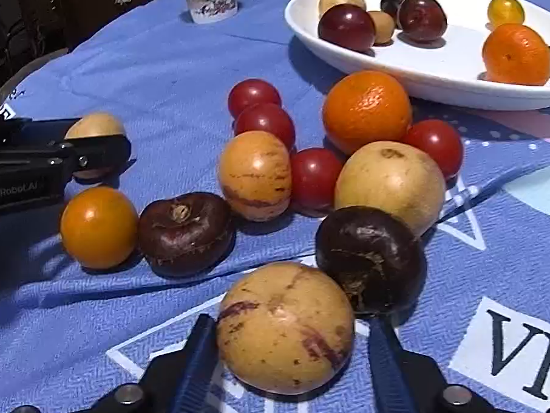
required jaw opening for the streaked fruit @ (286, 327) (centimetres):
4.2
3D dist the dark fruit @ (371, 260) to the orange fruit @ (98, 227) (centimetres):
10.8
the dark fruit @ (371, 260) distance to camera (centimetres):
11.4
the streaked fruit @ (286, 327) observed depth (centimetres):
10.2
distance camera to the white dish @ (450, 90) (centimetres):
17.4
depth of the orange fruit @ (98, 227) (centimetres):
14.0
